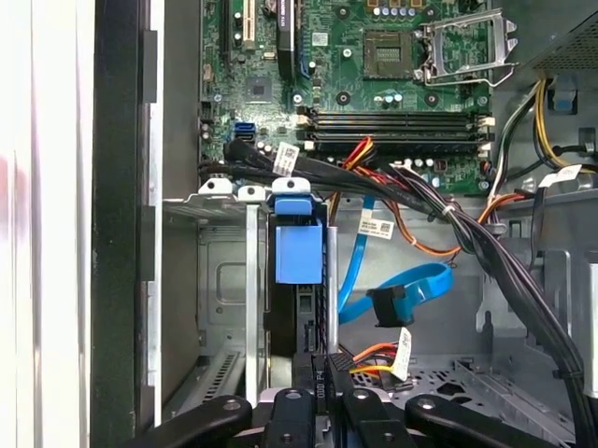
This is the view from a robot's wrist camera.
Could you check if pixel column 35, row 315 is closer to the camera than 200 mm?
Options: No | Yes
No

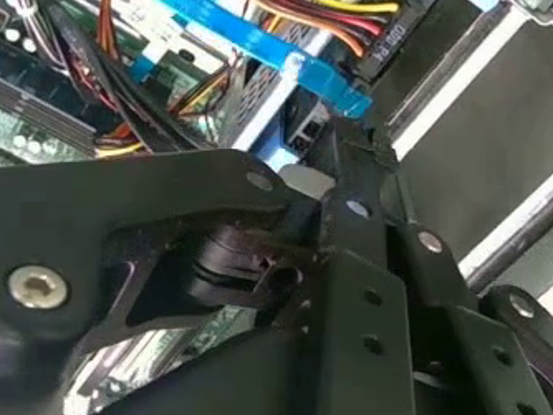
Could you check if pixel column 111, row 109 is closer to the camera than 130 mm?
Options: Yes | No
No

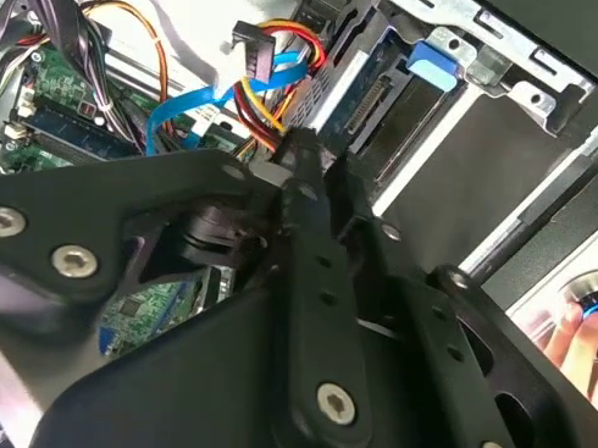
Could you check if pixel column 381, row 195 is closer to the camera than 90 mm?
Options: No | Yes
No

